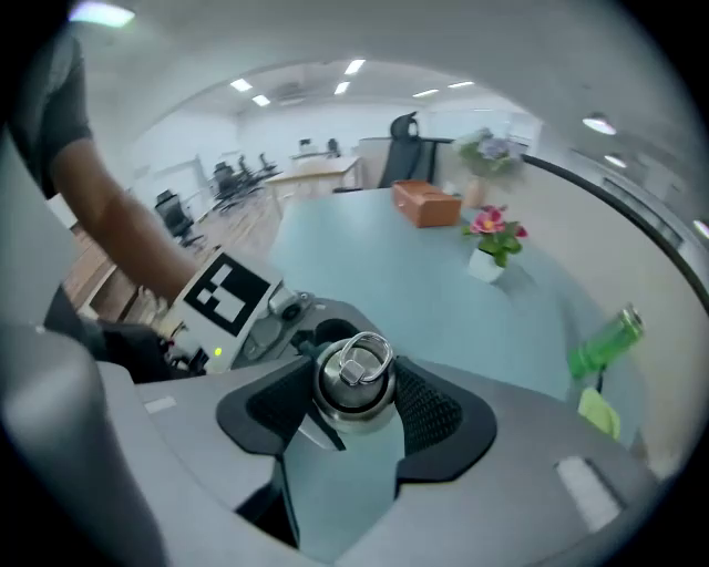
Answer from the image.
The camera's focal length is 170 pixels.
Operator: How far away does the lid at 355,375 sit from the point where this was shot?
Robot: About 82 mm
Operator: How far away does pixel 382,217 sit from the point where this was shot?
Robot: About 546 mm
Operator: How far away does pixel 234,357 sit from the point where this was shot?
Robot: About 95 mm
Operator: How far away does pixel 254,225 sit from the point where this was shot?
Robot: About 2212 mm
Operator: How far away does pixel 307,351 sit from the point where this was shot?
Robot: About 135 mm
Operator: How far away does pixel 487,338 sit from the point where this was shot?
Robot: About 223 mm
